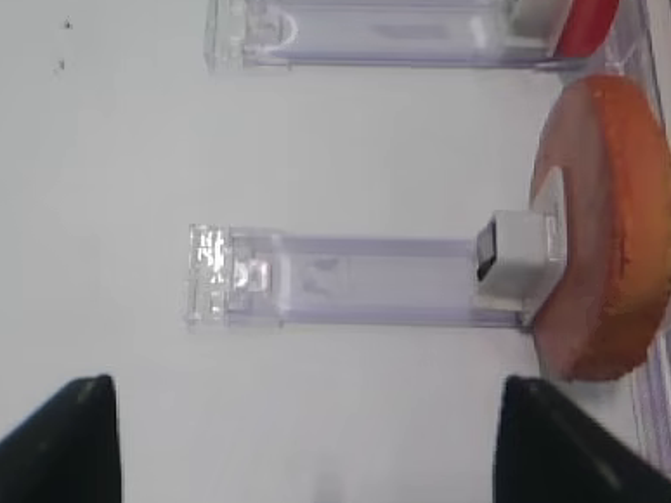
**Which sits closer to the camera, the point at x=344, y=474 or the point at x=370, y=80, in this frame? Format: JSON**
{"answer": "point at x=344, y=474"}

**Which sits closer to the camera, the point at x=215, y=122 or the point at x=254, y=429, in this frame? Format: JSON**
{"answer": "point at x=254, y=429"}

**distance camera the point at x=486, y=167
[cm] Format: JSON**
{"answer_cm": 34.4}

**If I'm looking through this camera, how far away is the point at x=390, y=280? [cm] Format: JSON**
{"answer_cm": 32.4}

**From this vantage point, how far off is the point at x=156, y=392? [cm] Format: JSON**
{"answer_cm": 30.6}

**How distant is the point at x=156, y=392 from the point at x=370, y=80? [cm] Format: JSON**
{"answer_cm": 15.5}

